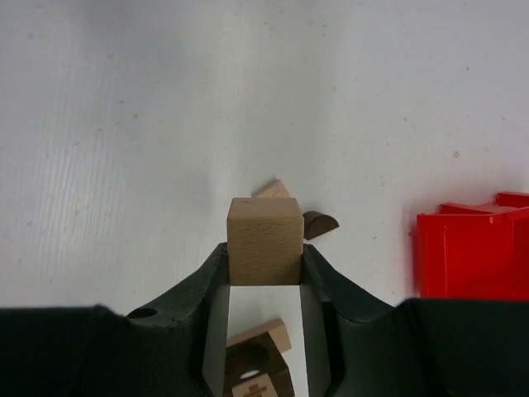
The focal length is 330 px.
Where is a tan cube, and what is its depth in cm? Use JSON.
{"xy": [265, 227], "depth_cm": 12.7}
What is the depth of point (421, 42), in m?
0.34
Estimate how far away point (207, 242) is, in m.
0.30
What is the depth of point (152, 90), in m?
0.27
